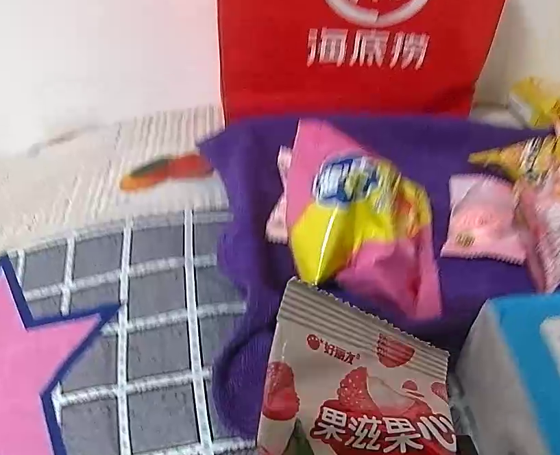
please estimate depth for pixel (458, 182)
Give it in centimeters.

~28.7 centimeters

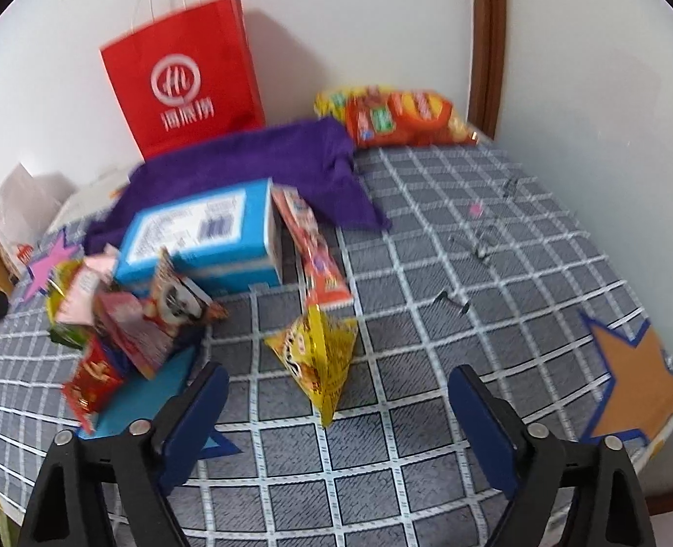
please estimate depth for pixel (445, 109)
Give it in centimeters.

~39.0 centimeters

